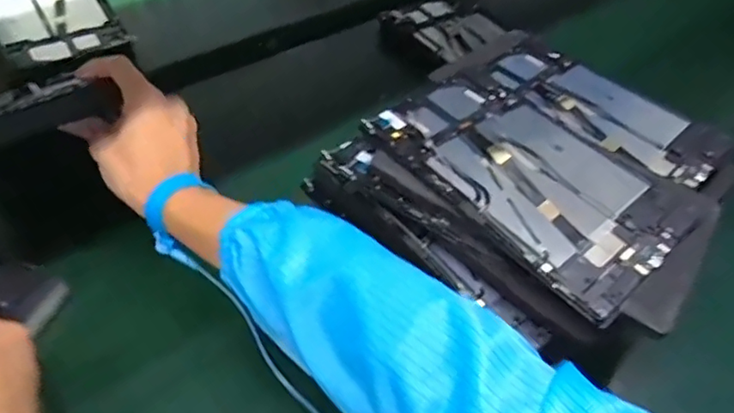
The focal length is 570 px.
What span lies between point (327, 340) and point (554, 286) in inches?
6.27

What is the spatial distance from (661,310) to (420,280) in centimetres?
17.7

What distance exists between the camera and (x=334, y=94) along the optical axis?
0.865 m

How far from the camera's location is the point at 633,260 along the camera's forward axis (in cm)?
40.2

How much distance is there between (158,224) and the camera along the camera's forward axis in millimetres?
451

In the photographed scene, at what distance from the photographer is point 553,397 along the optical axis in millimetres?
275

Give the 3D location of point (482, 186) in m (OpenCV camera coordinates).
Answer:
(0.089, -0.015, 0.439)

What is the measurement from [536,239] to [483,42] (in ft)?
1.532

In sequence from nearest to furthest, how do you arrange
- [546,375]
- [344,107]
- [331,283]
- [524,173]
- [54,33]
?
1. [546,375]
2. [331,283]
3. [524,173]
4. [54,33]
5. [344,107]

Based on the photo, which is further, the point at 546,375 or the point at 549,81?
the point at 549,81

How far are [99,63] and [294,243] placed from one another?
266 mm

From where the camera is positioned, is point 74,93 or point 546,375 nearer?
point 546,375

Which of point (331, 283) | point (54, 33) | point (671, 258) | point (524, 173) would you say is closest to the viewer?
point (331, 283)

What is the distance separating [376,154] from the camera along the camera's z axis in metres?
0.461

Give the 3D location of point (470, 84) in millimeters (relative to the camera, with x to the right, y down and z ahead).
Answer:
(96, -112, 523)

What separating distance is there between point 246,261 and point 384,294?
0.352 feet

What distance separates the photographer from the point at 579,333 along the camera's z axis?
0.385 m

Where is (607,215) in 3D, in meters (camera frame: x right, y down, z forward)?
(0.183, 0.007, 0.430)

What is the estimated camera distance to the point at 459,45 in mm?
792

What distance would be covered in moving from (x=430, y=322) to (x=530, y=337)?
124mm

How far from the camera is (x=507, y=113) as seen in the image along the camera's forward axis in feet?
1.628

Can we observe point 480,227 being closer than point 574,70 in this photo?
Yes

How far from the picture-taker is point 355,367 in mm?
337
